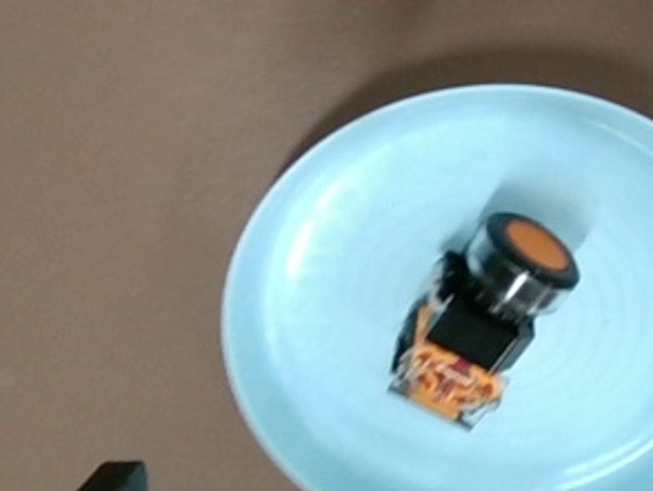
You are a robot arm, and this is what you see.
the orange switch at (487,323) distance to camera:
27 centimeters
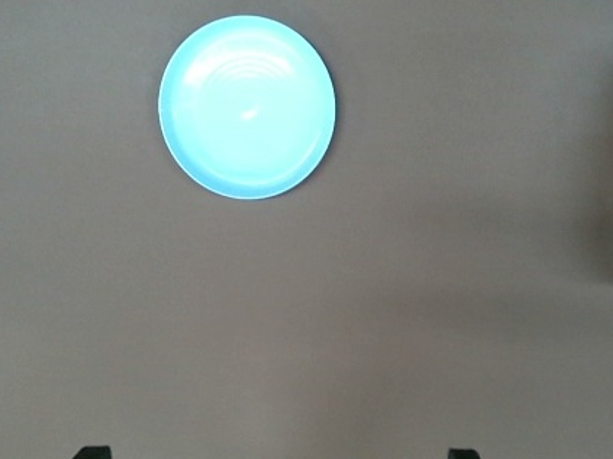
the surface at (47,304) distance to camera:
68 centimeters
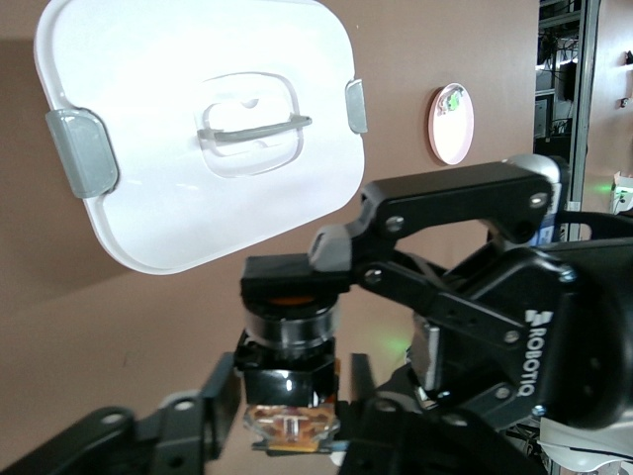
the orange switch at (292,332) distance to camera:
13 centimeters
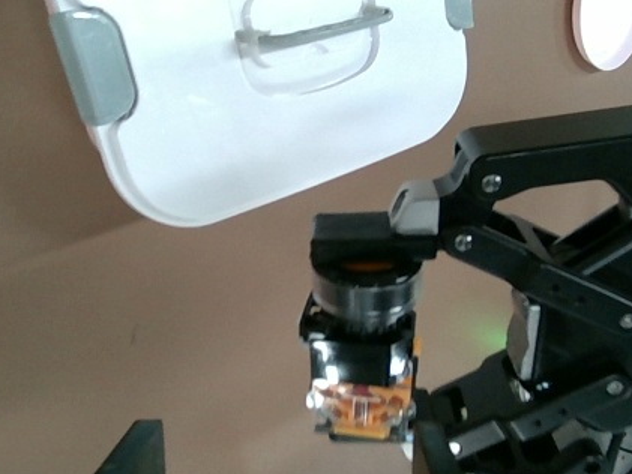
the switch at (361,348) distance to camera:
18 centimeters
